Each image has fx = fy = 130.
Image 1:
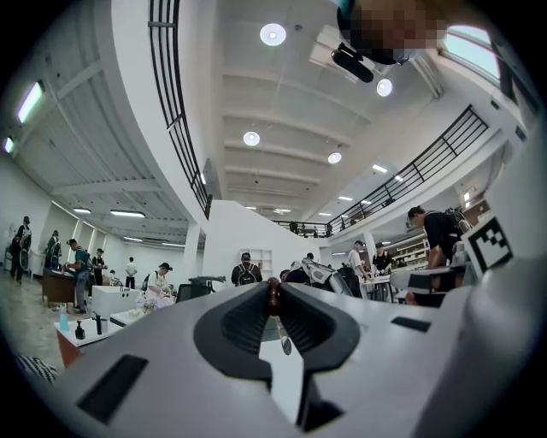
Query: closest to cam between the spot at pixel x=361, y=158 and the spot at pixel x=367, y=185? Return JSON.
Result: {"result": "spot at pixel x=361, y=158"}
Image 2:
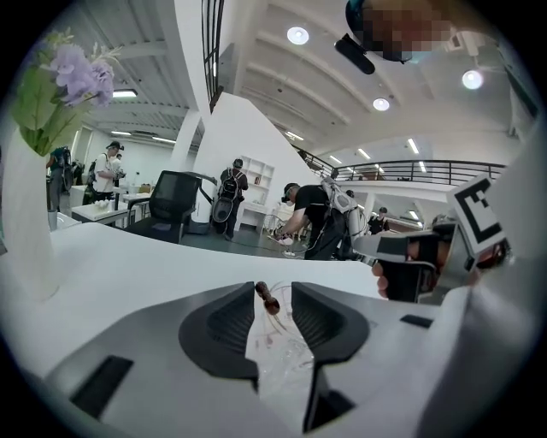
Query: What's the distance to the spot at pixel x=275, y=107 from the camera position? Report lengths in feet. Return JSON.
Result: {"result_ft": 19.6}
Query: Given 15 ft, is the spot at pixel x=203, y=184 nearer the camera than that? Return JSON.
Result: {"result": true}
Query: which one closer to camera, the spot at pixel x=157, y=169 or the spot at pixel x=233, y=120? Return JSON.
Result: {"result": "spot at pixel x=233, y=120"}
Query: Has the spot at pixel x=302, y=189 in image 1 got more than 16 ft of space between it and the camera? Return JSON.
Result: {"result": true}
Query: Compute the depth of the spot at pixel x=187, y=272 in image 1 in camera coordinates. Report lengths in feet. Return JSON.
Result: {"result_ft": 8.6}
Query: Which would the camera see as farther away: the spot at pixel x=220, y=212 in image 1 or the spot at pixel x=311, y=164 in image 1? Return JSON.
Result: {"result": "spot at pixel x=311, y=164 in image 1"}
